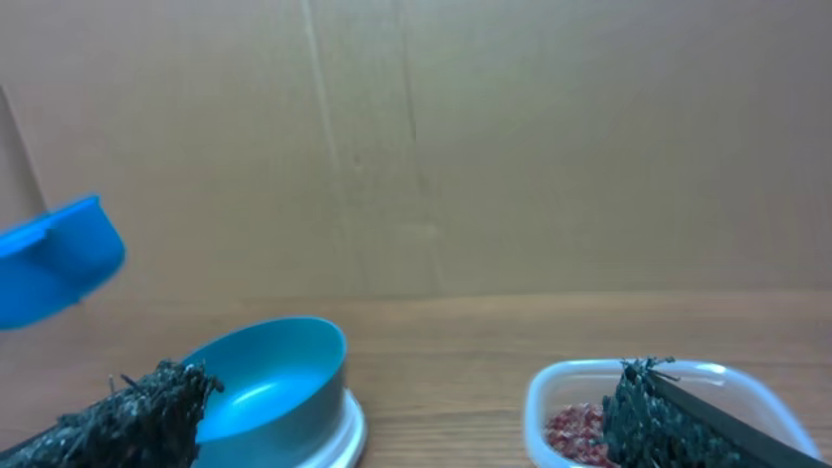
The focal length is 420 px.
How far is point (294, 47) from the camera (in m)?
0.621
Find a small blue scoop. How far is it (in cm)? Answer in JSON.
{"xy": [61, 251], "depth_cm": 24.0}
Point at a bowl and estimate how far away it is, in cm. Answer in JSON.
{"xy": [573, 382], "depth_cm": 33.7}
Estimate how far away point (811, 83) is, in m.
0.474
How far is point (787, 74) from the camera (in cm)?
47.7
